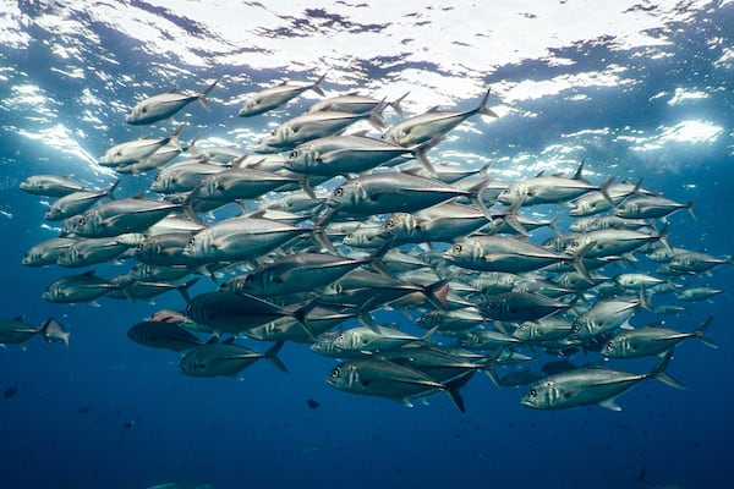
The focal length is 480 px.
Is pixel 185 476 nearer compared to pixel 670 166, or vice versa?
pixel 670 166

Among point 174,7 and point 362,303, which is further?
point 174,7

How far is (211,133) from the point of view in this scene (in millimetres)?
17797

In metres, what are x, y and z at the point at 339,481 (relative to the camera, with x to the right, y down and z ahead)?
(-4.09, 35.14, 71.06)

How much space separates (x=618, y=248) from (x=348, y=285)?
3.89 m

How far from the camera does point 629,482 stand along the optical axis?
35656mm

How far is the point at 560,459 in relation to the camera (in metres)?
56.7

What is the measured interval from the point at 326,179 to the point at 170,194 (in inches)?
108

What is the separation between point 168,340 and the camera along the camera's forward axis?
18.8ft

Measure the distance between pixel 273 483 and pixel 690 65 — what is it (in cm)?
6363

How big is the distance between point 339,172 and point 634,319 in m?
44.2

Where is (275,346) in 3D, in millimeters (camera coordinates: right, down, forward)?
(-1065, 1194, 5594)

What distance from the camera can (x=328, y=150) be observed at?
4.63m

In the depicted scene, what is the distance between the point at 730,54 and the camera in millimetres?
13641

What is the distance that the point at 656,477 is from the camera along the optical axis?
145 ft

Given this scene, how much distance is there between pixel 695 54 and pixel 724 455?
64631 millimetres

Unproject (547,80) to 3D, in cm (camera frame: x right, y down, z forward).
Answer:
(550, -501, 1459)

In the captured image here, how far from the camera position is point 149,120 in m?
6.45

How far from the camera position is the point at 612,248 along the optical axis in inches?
260

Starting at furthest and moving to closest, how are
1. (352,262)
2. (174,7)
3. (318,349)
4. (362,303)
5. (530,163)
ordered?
(530,163)
(174,7)
(318,349)
(362,303)
(352,262)

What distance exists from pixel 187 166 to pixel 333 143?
210 centimetres

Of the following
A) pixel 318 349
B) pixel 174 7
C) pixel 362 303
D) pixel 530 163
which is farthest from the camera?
pixel 530 163

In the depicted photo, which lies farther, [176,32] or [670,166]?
[670,166]
